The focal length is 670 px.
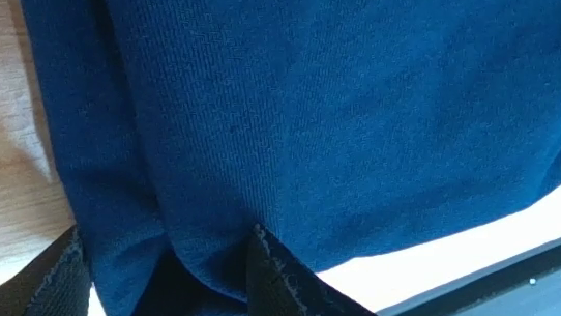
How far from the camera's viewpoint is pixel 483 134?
0.183 meters

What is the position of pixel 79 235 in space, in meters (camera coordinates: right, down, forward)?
(-0.041, 0.016, 0.133)

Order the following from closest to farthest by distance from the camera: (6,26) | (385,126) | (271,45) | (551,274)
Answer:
1. (6,26)
2. (271,45)
3. (385,126)
4. (551,274)

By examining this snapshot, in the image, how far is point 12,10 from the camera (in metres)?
0.102

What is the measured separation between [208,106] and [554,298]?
284 mm

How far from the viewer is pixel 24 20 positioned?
0.104 meters

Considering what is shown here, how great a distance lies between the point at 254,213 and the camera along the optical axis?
0.148 metres

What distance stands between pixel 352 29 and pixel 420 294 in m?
0.164

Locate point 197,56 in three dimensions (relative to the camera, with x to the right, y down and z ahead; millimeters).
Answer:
(-15, -18, 118)

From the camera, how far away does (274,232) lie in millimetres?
157

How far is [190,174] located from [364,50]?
4.5cm

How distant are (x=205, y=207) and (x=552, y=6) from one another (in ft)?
0.309

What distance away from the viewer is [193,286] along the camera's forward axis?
0.530 feet

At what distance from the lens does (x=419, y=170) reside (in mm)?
181

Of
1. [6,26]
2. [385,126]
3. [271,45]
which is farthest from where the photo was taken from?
[385,126]

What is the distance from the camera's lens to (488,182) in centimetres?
19.9

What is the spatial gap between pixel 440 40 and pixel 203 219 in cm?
6.6

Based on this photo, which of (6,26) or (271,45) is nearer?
(6,26)

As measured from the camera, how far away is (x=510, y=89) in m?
0.178

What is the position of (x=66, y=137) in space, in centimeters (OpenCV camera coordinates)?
(-4.0, -0.4, 12.1)

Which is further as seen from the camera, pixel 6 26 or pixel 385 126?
pixel 385 126

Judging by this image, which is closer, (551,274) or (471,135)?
(471,135)
